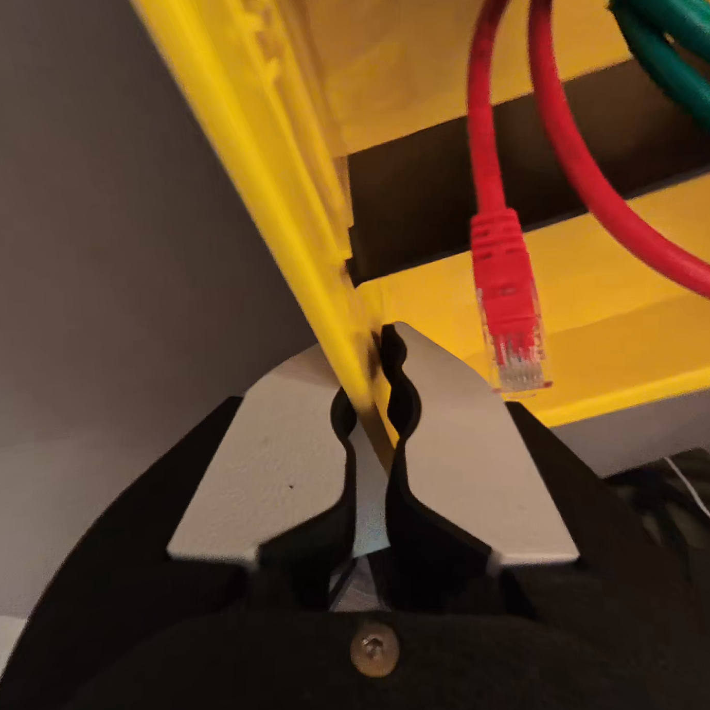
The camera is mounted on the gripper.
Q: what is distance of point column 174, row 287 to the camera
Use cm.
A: around 19.5 cm
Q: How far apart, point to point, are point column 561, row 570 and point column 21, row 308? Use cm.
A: around 23.1 cm
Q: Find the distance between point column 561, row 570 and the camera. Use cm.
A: around 6.0 cm
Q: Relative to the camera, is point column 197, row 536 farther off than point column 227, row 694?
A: yes
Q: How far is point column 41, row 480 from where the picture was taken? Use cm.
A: around 29.2 cm
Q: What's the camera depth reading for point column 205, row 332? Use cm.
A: around 21.5 cm
